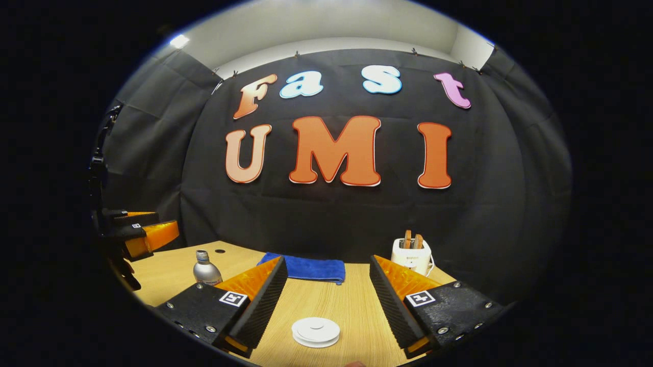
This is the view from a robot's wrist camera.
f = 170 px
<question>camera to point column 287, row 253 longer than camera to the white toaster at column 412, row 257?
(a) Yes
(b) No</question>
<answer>a</answer>
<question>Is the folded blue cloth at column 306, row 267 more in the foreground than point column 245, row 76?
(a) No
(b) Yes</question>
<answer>b</answer>
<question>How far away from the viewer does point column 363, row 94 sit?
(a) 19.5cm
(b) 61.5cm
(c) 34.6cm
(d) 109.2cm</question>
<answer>b</answer>
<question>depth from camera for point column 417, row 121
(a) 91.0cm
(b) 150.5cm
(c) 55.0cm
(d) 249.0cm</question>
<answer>c</answer>
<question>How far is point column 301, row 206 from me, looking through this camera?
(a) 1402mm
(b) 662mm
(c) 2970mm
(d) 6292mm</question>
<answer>b</answer>
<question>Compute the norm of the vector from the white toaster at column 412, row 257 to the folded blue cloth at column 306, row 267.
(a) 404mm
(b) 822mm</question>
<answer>a</answer>
